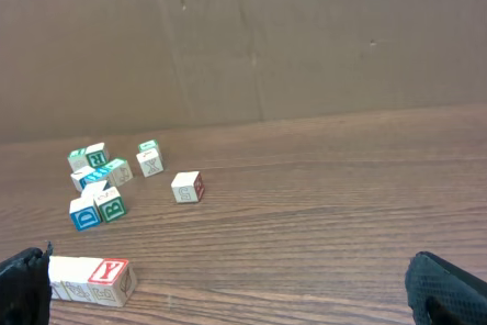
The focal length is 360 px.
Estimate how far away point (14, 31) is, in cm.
73.6
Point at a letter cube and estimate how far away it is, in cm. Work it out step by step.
Location: (85, 216)
Edge pixels: (78, 199), (89, 227)
Size in pixels = sqrt((89 - 78)^2 + (227 - 199)^2) = 30 px
Real size: about 4.0 cm
Distance = focal length * real size / size in pixels = 360 * 4.0 / 30 = 48.0 cm
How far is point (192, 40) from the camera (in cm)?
62.1
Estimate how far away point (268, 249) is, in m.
0.360
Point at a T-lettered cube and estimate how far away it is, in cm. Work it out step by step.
Location: (188, 183)
Edge pixels: (172, 188), (203, 186)
Size in pixels = sqrt((203 - 172)^2 + (188 - 186)^2) = 31 px
Real size: about 4.0 cm
Distance = focal length * real size / size in pixels = 360 * 4.0 / 31 = 46.5 cm
